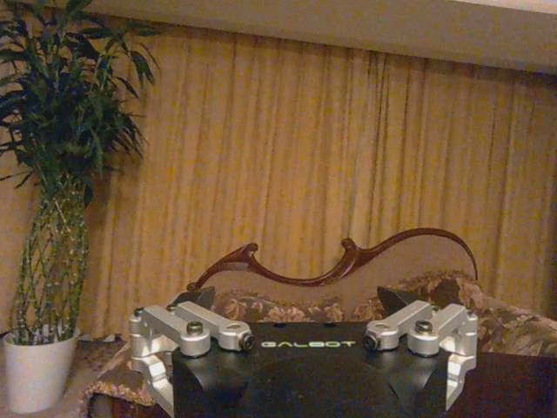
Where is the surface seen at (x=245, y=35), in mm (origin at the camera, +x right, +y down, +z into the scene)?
(-248, -1299, 2479)

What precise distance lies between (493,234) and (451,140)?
2.625 ft

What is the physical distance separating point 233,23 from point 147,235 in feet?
5.22

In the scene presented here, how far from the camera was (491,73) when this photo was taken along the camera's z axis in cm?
263.4

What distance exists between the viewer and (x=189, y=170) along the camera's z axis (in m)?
2.46

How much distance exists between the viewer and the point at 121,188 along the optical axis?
7.930 ft

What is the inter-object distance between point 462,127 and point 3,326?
3600 mm

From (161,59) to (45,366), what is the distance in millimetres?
2031

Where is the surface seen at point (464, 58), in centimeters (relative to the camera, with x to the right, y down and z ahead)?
(135.4, -113.8, 249.3)

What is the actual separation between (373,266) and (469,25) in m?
1.53

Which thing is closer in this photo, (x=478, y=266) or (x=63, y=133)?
(x=63, y=133)

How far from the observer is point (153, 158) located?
2439 millimetres

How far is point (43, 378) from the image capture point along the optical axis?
1.69m

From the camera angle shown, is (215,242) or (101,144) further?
(215,242)

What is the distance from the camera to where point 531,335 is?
133.6cm

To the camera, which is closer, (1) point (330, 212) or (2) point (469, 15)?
(2) point (469, 15)

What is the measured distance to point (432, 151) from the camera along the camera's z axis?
259.3cm

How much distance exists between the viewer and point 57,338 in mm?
1771

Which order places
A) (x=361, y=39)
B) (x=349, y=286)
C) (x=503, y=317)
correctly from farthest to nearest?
(x=361, y=39) > (x=349, y=286) > (x=503, y=317)

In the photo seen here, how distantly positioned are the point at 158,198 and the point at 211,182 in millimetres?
394

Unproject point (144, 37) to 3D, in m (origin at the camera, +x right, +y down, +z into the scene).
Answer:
(-0.969, -1.253, 2.420)

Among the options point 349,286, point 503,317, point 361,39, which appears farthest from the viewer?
point 361,39

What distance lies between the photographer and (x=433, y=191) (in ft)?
8.53
